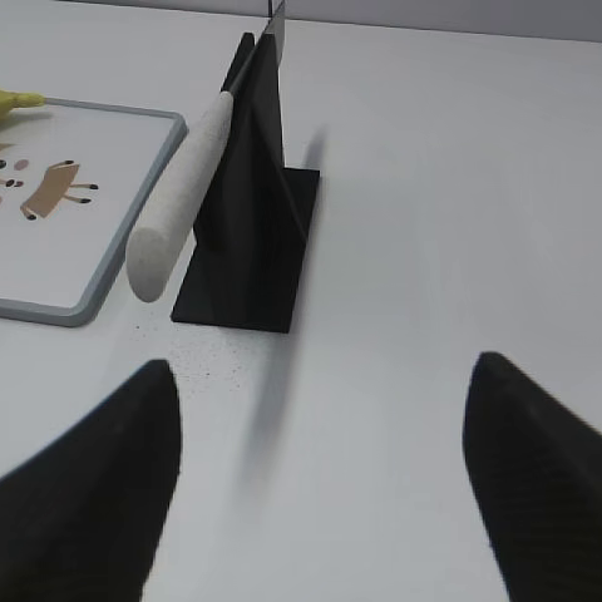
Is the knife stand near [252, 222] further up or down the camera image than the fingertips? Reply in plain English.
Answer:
In the camera image, the knife stand near [252, 222] appears further up.
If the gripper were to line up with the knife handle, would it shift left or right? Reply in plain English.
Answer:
It's left for the knife handle.
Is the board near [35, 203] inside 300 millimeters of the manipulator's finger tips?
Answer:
no
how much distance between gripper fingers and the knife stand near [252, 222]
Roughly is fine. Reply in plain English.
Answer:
About 287 millimeters.
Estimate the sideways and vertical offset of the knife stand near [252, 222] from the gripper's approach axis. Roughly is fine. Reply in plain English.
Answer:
Go 43 millimeters to the left and 59 millimeters down.
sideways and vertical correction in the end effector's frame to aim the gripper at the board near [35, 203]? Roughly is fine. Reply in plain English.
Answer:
The alignment correction needed for the board near [35, 203] in the end effector's frame is 212 millimeters to the left and 69 millimeters down.
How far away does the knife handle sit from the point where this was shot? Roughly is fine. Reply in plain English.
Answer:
255 millimeters from the camera.
